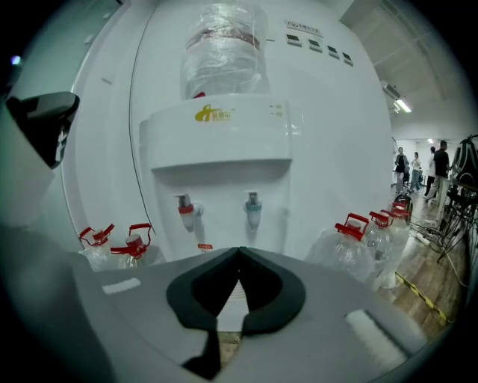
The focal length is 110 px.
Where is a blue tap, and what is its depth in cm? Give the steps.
Location: (253, 209)
Edge pixels: (253, 192), (253, 229)
Size in pixels = 229 - 192 = 37 px
Physical size: about 5.8 cm
Distance from the camera = focal length * physical size / size in pixels = 110 * 5.8 / 37 = 17.2 cm
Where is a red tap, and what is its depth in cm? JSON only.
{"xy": [187, 210], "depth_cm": 16.2}
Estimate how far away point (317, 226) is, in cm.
49.2
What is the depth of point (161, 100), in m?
0.393
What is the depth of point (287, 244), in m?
0.219
